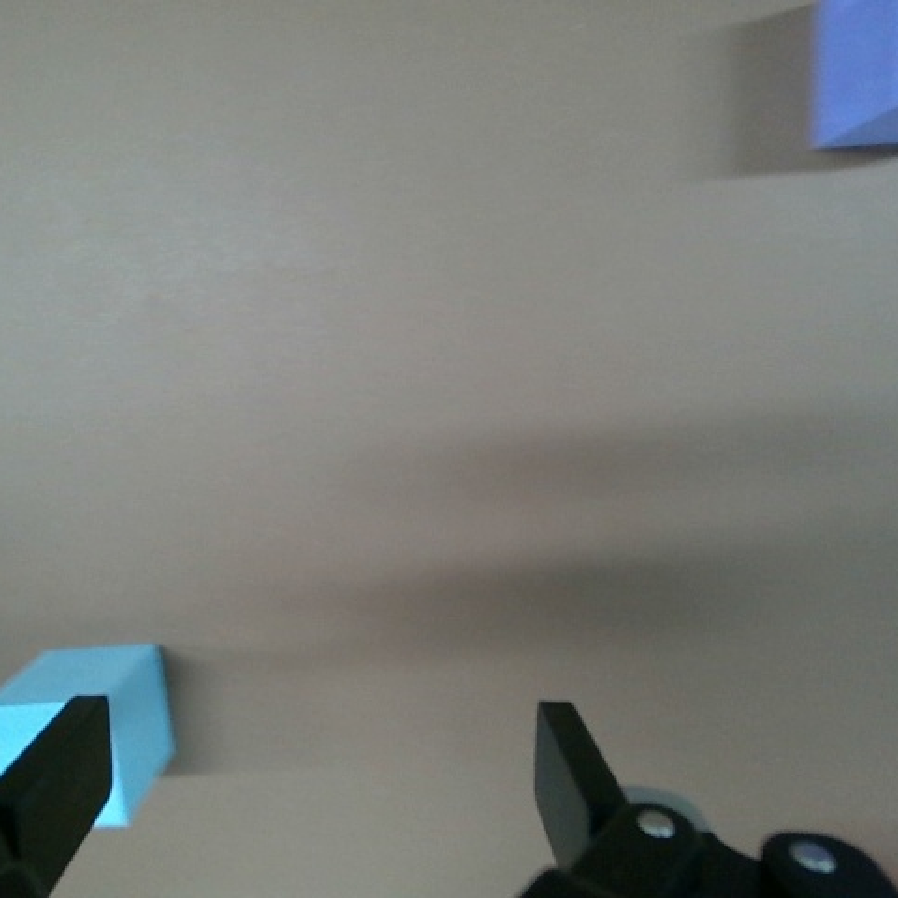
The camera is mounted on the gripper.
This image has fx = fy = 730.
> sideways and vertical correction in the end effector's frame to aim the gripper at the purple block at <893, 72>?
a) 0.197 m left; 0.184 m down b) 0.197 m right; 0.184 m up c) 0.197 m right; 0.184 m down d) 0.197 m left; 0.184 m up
b) 0.197 m right; 0.184 m up
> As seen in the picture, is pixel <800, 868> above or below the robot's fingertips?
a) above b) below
b) below
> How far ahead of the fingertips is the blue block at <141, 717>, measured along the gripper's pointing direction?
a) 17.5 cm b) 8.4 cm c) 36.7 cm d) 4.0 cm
a) 17.5 cm
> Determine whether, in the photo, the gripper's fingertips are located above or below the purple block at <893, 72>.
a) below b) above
a) below
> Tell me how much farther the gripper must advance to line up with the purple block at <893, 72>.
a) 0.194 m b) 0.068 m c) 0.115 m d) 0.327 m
c) 0.115 m
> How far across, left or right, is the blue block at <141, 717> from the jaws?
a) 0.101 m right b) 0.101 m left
b) 0.101 m left
